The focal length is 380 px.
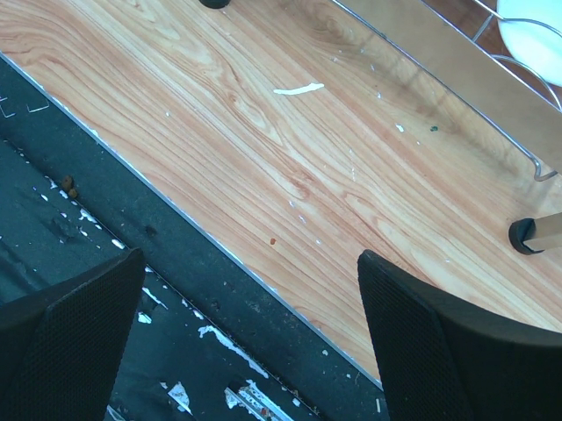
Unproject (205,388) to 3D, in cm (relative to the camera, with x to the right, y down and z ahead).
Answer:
(-4.0, 9.3, 19.5)

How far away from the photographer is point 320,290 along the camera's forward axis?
0.718 feet

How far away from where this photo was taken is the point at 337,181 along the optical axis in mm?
236

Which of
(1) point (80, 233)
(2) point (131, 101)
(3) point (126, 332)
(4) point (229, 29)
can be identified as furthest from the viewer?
(4) point (229, 29)

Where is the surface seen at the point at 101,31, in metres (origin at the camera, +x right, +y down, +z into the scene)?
(-0.112, -0.112, 0.228)

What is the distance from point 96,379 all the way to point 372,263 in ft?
0.305

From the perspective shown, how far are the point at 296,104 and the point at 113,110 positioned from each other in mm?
112

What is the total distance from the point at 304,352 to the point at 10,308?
0.172 meters

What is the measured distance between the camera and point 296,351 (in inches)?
8.84

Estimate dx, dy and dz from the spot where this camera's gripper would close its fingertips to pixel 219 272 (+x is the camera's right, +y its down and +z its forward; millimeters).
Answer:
(-24, 17, 71)

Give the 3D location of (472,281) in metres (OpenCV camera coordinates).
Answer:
(0.119, 0.044, 0.239)

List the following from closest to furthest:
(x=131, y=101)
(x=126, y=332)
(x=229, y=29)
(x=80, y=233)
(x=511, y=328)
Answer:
(x=511, y=328) < (x=126, y=332) < (x=80, y=233) < (x=131, y=101) < (x=229, y=29)

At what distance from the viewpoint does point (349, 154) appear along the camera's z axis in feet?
0.793

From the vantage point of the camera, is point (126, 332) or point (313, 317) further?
point (313, 317)

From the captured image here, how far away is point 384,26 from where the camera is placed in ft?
0.669

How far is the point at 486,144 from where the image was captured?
0.866ft

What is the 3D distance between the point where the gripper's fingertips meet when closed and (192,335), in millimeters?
78

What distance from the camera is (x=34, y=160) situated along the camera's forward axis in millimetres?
216

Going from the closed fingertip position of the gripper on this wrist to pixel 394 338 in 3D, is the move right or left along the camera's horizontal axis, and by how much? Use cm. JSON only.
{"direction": "right", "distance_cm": 4.5}

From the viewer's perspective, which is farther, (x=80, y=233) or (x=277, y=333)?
(x=277, y=333)

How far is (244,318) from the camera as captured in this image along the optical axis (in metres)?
0.220

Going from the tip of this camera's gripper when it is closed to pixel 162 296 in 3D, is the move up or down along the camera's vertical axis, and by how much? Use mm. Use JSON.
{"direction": "down", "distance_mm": 28}

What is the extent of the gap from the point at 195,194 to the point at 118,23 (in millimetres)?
122

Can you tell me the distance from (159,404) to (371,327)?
0.124m

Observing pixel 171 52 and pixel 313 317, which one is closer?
pixel 313 317

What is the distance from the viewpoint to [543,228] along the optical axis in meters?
0.239

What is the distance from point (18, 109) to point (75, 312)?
0.189m
